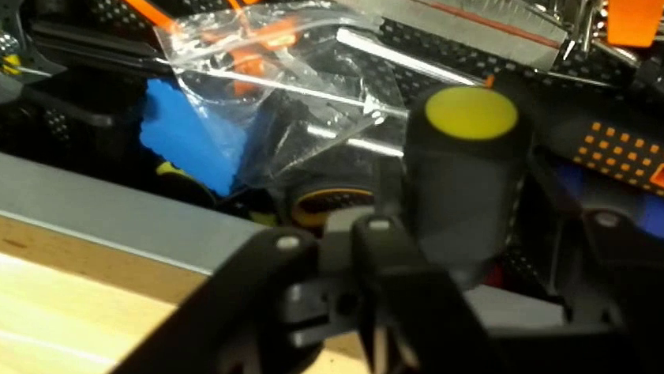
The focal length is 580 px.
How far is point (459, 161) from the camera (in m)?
0.14
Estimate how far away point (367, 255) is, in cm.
10.9
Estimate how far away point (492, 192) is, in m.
0.14
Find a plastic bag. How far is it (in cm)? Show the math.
Position in the image: (273, 80)
Endpoints: (190, 102), (396, 87)
Apparent size = √((396 − 190)² + (102 − 87)²) = 207 px
True size ≈ 11.1 cm
Depth = focal length × true size ÷ apparent size = 580 × 11.1 ÷ 207 = 31.1 cm
